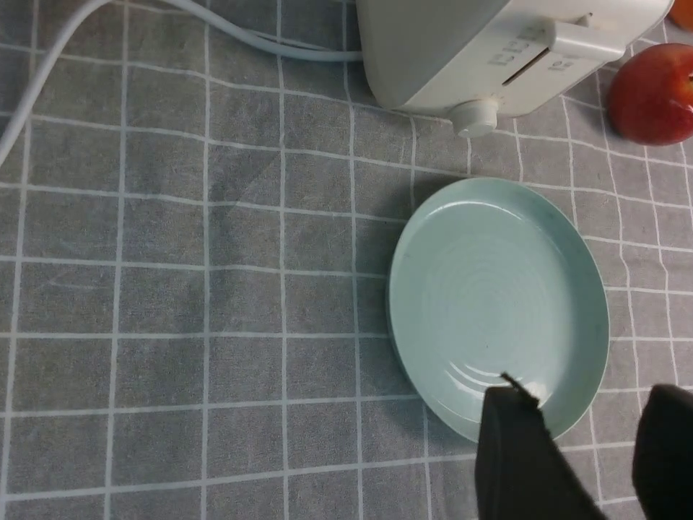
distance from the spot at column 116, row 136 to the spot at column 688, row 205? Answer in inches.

19.2 in

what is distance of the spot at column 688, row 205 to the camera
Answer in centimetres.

59.1 cm

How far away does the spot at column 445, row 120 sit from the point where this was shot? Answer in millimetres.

466 mm

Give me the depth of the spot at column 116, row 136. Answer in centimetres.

37.1 cm

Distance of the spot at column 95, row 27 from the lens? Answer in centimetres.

37.6 cm

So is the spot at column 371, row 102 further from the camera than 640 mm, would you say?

No

